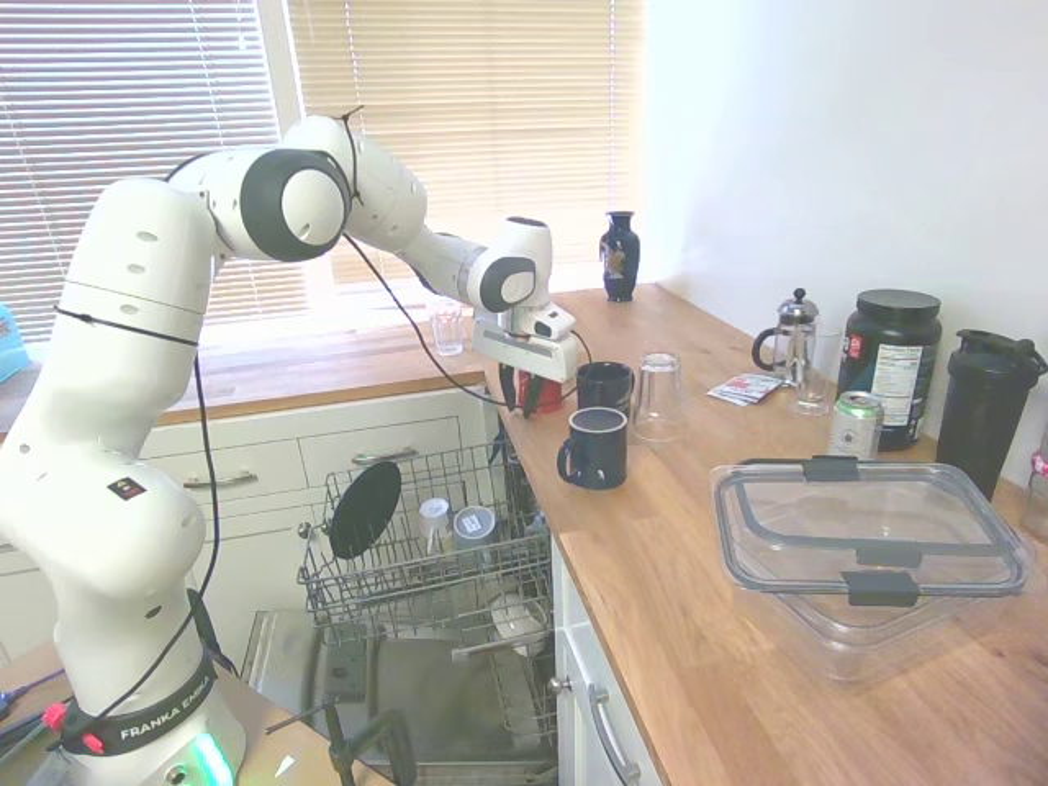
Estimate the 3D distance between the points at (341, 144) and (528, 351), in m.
0.49
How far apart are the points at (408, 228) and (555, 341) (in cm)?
34.5
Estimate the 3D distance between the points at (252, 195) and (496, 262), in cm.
41.2
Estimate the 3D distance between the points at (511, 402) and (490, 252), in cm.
31.2
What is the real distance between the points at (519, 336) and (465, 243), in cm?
17.9
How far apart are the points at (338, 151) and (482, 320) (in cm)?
47.8
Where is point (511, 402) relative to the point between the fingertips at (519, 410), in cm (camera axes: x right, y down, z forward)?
-1.5, -1.5, -0.8
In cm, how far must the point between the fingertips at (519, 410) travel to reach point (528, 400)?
4.2
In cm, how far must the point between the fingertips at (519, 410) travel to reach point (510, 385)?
5.3
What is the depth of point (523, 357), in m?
1.09
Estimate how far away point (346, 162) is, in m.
0.67
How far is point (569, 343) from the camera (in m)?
1.05
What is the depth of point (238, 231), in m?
0.60
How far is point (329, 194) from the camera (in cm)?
59.5
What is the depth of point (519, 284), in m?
0.96
